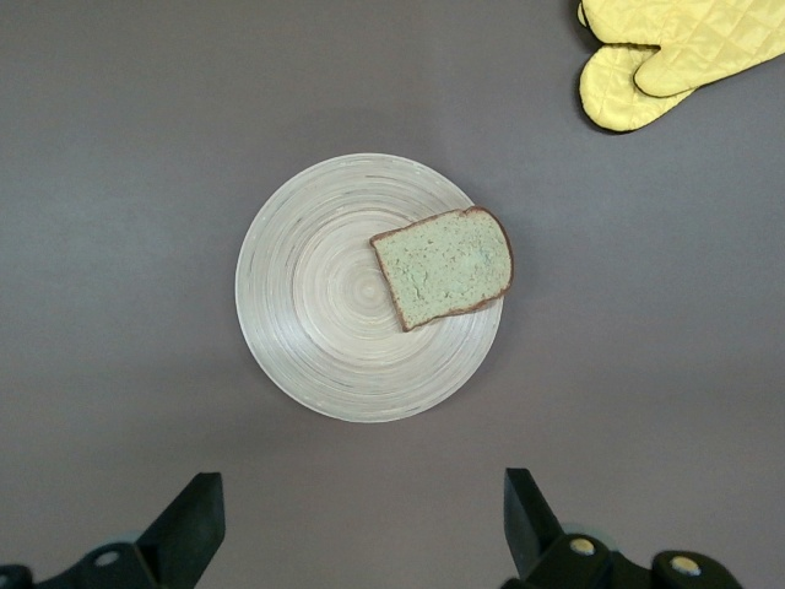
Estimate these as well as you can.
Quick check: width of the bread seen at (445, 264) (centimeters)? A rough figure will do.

I'd put it at 14 centimeters.

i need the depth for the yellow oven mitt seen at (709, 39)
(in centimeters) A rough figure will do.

Roughly 52 centimeters.

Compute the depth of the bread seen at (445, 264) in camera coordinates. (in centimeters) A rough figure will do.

The bread seen at (445, 264) sits about 52 centimeters away.

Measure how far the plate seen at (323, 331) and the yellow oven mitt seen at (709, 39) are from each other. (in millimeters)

roughly 540 millimeters

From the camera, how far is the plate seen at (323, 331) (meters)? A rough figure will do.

0.56 meters from the camera.

